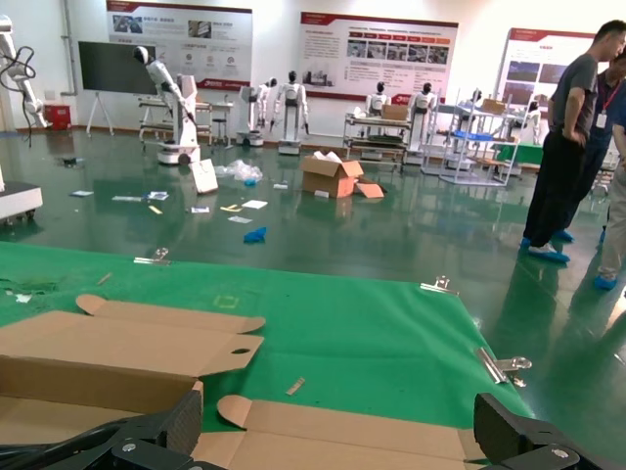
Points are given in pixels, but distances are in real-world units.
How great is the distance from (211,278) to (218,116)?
586.6 cm

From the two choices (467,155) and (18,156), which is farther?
(467,155)

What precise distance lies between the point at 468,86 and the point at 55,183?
5.49 meters

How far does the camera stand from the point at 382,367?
54.4 centimetres

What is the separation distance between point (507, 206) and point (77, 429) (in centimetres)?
491.8

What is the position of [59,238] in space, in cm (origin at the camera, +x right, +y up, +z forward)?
(-181.5, -0.6, 269.3)

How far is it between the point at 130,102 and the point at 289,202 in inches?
144.38

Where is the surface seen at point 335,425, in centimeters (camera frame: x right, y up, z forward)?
(2.4, -21.4, 43.5)

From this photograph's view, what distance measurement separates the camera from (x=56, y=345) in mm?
458

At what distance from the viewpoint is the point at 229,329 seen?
0.59 metres

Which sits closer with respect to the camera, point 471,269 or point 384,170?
point 471,269

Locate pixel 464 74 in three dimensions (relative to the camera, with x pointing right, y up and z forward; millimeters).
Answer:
(2187, 2387, 5584)

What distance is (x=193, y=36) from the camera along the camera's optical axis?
5.75 meters

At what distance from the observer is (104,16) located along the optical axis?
18.656ft

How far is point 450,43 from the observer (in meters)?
5.48

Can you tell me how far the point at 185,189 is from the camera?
4139 millimetres

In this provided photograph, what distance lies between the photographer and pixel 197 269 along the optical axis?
0.79 meters

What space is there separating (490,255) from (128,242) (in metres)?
2.80

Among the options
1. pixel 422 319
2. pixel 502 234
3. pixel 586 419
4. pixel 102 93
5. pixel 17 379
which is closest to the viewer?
pixel 17 379

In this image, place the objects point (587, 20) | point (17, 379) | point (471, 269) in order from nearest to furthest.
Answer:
point (17, 379)
point (471, 269)
point (587, 20)

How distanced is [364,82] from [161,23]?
10.428 ft

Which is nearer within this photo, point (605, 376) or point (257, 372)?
point (257, 372)

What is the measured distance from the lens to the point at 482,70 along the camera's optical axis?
18.160 feet
